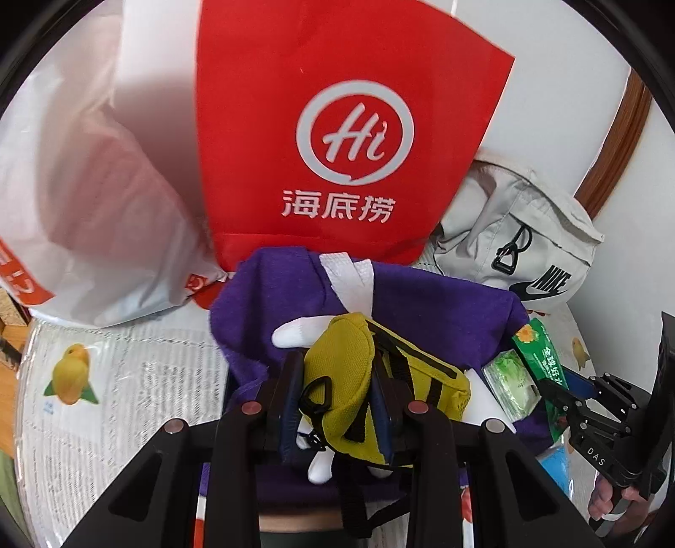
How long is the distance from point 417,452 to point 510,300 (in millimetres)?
306

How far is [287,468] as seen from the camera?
6.15 inches

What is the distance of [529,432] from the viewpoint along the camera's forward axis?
0.643 feet

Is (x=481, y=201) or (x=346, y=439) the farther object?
(x=481, y=201)

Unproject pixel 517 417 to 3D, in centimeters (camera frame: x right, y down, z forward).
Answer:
(19.0, 12.9, 19.4)

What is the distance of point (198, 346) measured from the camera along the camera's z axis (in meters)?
0.204

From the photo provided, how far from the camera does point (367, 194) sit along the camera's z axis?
0.202 m

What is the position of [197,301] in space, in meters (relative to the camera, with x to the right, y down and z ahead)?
(-0.133, 0.008, 0.228)

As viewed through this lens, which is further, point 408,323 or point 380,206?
point 408,323

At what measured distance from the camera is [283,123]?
143 mm

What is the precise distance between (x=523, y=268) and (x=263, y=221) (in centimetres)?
29.6

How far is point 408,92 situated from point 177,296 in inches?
9.98

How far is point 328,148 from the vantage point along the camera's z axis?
0.538ft

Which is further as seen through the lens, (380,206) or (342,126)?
(380,206)

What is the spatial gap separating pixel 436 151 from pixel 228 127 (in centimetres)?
15.8

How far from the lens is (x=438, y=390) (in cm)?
13.7

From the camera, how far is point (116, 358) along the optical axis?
6.77 inches

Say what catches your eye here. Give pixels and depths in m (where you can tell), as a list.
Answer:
- fruit-print cover [127, 380]: 0.165 m
- crumpled purple cloth [422, 312]: 0.272 m
- white plastic bag [85, 190]
